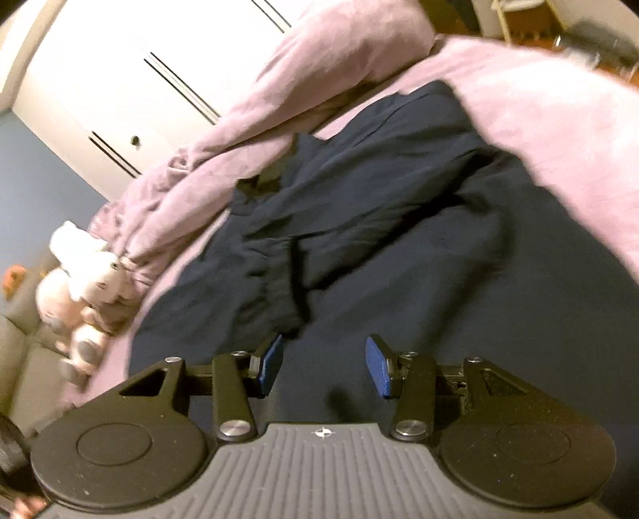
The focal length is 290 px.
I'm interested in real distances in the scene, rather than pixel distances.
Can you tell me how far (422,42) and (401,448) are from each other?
2.024 feet

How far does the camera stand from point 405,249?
0.207 meters

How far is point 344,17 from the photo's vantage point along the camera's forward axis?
404 mm

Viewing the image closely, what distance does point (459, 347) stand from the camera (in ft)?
0.469

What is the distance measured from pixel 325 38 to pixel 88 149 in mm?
2383

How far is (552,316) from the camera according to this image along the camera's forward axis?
0.372 feet

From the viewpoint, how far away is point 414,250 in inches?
7.86

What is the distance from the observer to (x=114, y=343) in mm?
818

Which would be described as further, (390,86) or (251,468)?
(390,86)

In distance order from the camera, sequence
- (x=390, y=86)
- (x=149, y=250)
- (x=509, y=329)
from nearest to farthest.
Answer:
(x=509, y=329)
(x=390, y=86)
(x=149, y=250)

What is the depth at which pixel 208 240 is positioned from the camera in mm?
486

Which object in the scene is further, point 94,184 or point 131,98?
point 94,184

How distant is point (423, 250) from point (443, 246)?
1.5 centimetres

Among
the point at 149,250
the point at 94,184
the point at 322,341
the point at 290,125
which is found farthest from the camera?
the point at 94,184

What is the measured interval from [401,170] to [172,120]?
7.099 feet

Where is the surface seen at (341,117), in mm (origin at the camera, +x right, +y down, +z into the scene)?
(36, -287, 515)

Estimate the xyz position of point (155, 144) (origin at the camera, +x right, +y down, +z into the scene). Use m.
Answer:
(-1.272, -0.949, 1.875)

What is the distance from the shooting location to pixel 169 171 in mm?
724

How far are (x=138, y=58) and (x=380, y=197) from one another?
224.7cm

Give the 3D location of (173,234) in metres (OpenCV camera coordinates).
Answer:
(-0.378, -0.087, 0.691)

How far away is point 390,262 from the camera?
8.25 inches

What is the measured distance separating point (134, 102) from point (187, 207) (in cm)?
178.1

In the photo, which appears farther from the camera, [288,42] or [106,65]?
[106,65]
